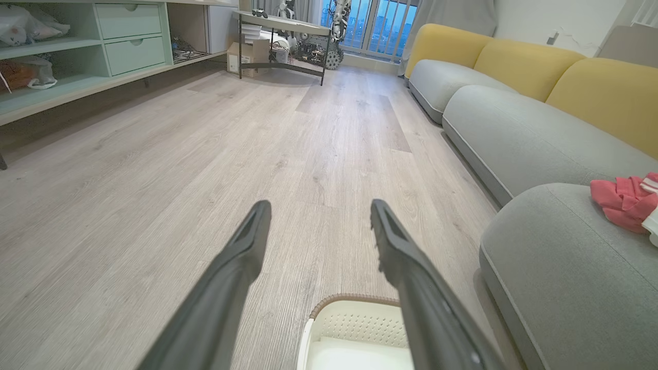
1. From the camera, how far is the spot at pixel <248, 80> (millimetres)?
Estimated at 2026 millimetres.
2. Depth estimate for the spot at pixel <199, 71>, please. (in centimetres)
201.0 centimetres.
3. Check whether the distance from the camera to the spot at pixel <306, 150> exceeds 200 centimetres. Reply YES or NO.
NO.
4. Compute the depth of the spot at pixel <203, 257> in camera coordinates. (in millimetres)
643 millimetres, roughly.
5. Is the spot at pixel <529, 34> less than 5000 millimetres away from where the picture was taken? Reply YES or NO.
YES.
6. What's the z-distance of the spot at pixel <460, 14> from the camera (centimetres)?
Its depth is about 295.3 centimetres.
